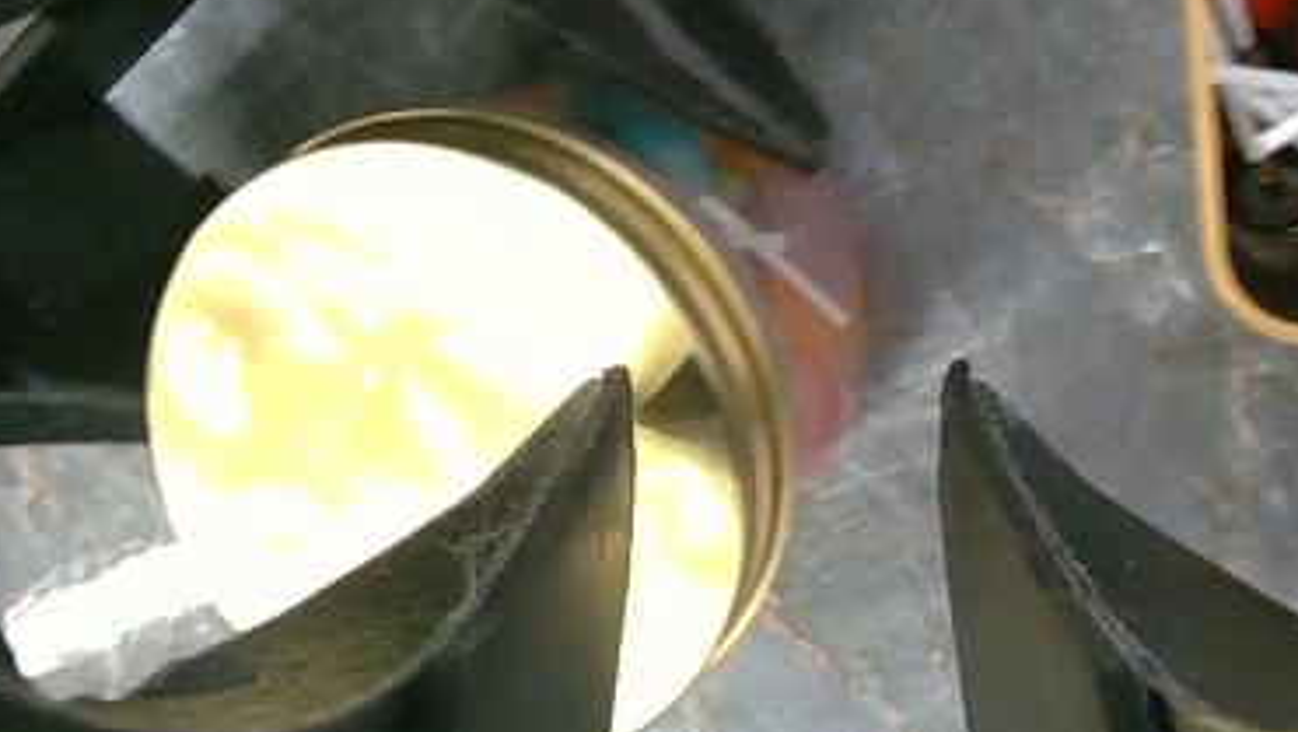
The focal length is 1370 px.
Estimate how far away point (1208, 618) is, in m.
0.085
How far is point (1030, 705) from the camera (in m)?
0.092
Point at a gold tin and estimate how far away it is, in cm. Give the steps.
Position in the image: (386, 309)
Endpoints: (161, 307), (792, 492)
Size in the image = √((792 - 161)² + (492 - 307)²) = 658 px
Actual size ≈ 8.2 cm
Depth = focal length · actual size / size in the image = 1370 · 8.2 / 658 = 17.1 cm
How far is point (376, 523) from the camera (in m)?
0.168
